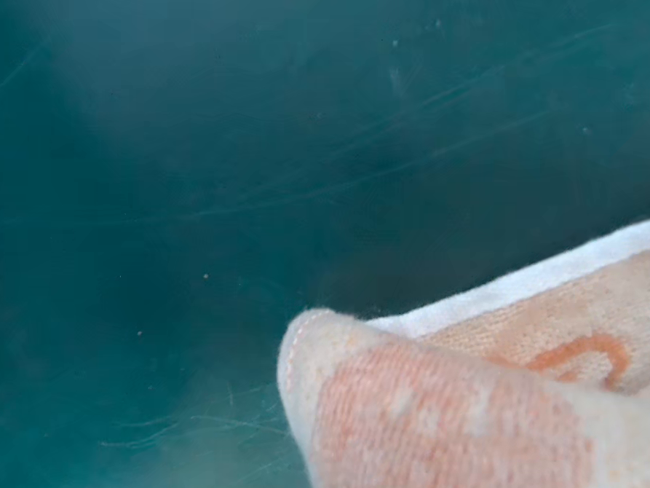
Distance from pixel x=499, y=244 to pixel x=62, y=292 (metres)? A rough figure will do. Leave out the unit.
0.12

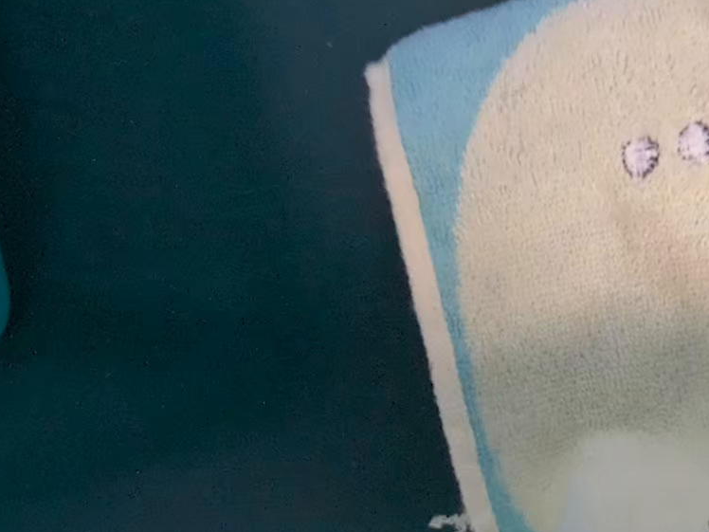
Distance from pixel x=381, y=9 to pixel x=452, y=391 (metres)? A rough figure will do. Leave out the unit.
0.10

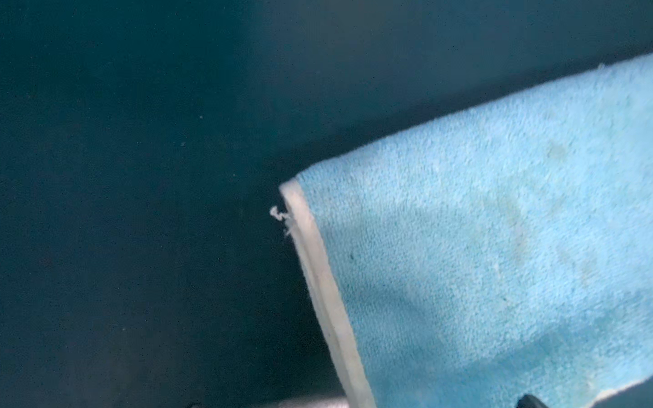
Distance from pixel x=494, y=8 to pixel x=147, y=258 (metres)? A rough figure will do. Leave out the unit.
0.18

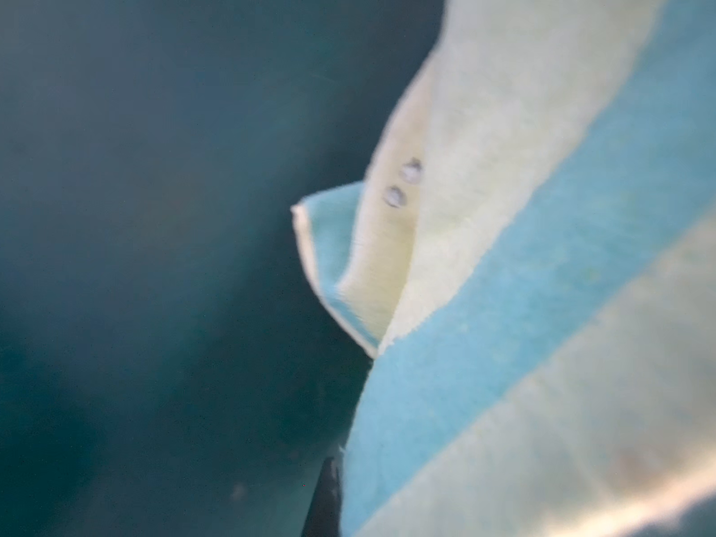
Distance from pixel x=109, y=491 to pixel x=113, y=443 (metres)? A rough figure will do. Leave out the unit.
0.02

